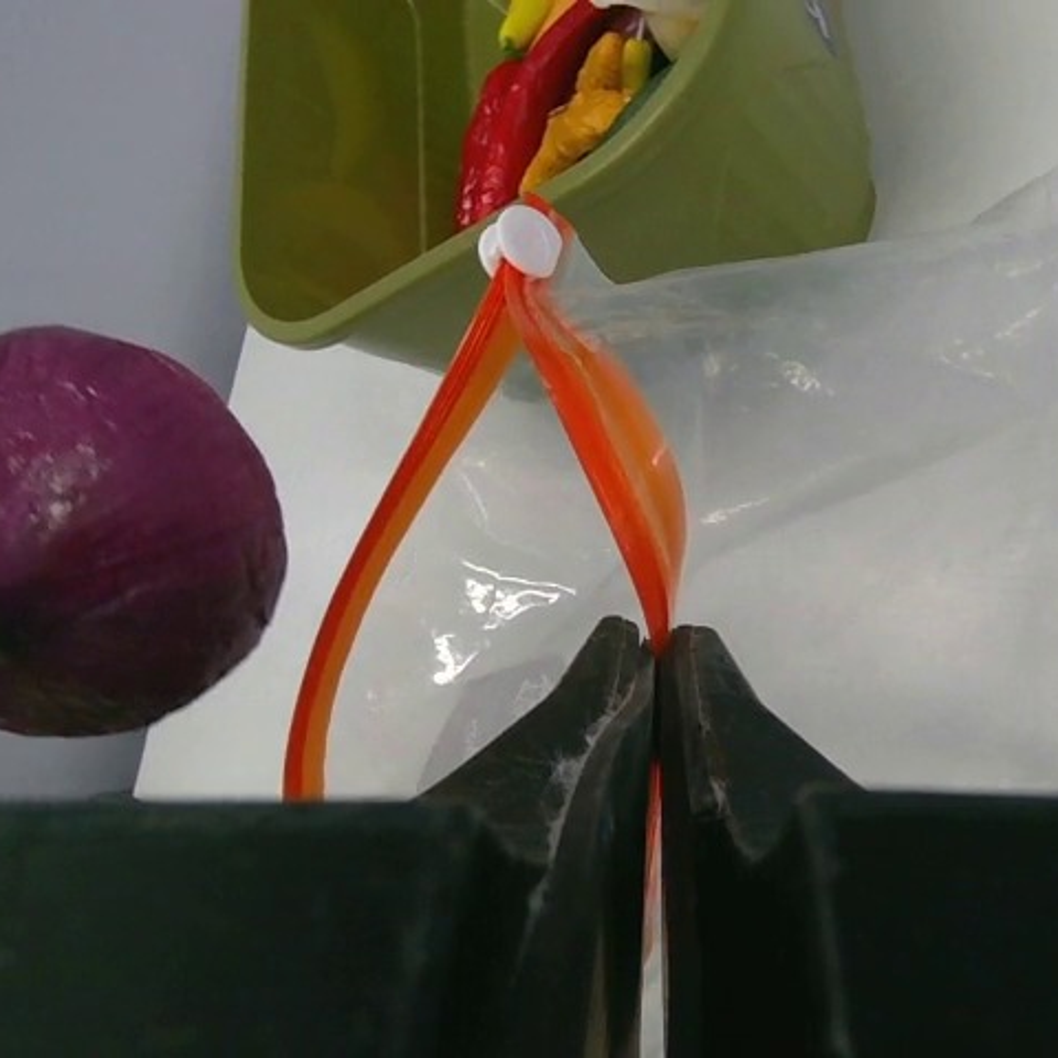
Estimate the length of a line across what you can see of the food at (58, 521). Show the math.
True size ≈ 7.3 cm
Edges: (18, 331), (103, 732)
Apparent size = √((103 − 18)² + (732 − 331)²) = 410 px
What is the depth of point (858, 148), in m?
0.414
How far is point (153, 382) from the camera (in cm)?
16.9
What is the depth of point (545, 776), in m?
0.086
